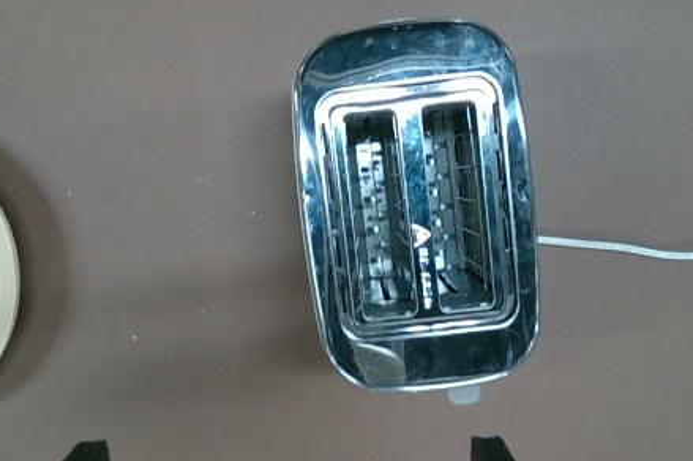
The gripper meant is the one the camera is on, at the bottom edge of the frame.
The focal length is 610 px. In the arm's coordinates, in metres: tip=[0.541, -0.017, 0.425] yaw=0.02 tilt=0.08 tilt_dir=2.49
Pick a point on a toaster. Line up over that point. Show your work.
Toaster: pixel (411, 146)
Going straight down, the gripper lands at: (335, 288)
Offset right in the image ≈ 0.053 m
Offset up in the image ≈ 0.096 m
Image right, in the arm's axes = (cos(yaw), sin(yaw)) = (cos(0.02), sin(0.02)) = (1.000, 0.020)
Image up, in the arm's axes = (-sin(yaw), cos(yaw)) = (-0.020, 1.000)
Move = offset right × image right + offset up × image up = 0.053 × (1.000, 0.020) + 0.096 × (-0.020, 1.000) = (0.051, 0.097) m
Goal = tip + move = (0.541, -0.017) + (0.051, 0.097) = (0.592, 0.080) m
Distance to move = √(0.051² + 0.097²) = 0.110 m
Already lined up (within 0.02 m)? 0.110 ≥ 0.02, so no
